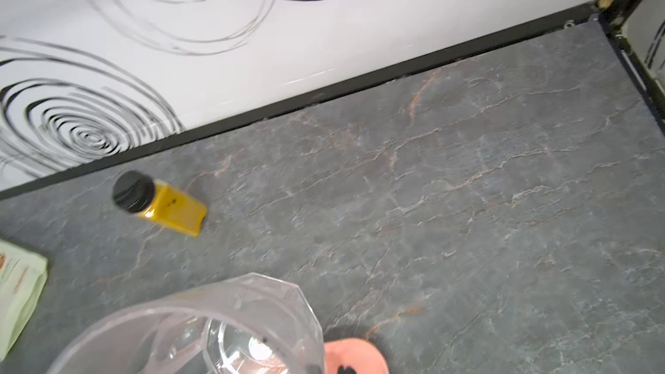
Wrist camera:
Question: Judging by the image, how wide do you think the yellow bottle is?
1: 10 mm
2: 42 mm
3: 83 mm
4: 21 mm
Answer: 2

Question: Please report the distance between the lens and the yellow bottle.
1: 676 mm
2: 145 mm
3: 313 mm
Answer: 3

